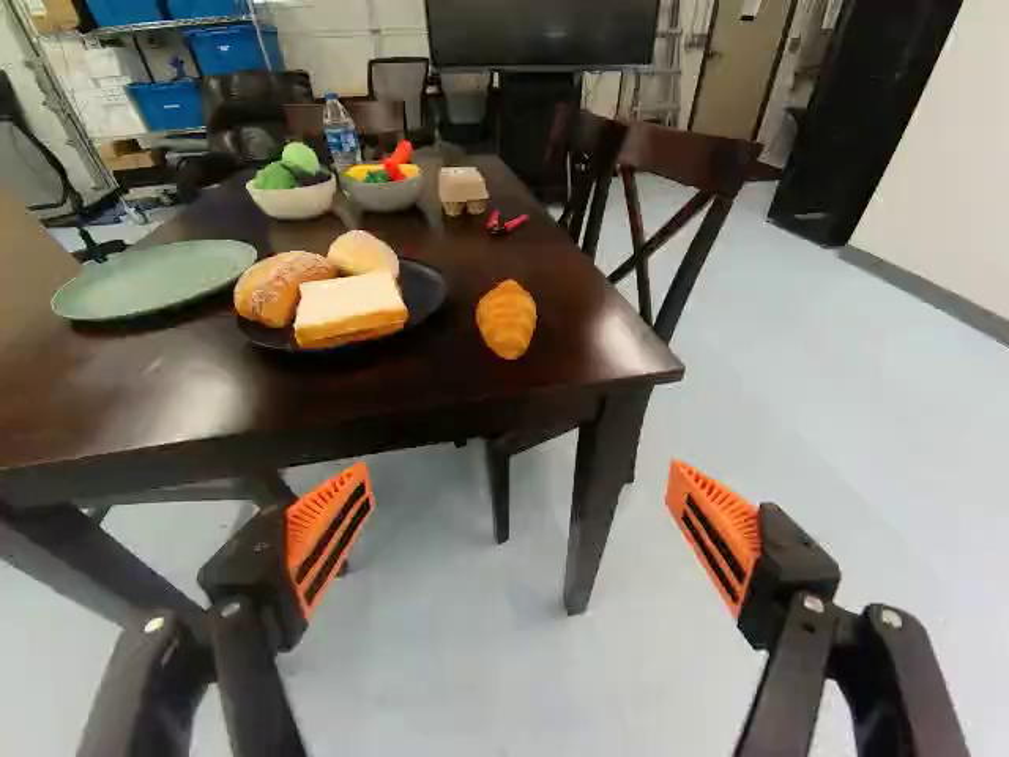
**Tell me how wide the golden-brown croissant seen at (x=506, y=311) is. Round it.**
8 centimeters

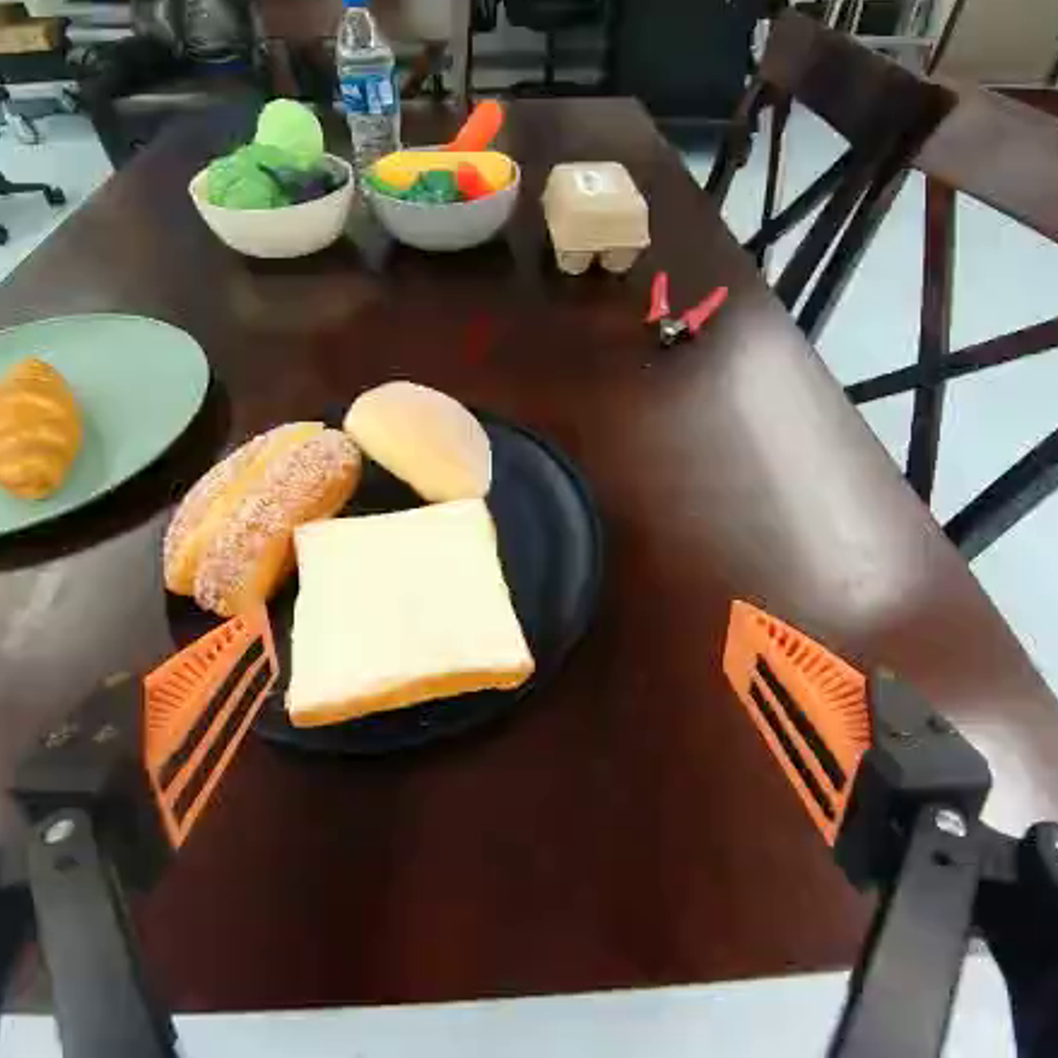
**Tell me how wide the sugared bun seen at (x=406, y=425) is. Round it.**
6 centimeters

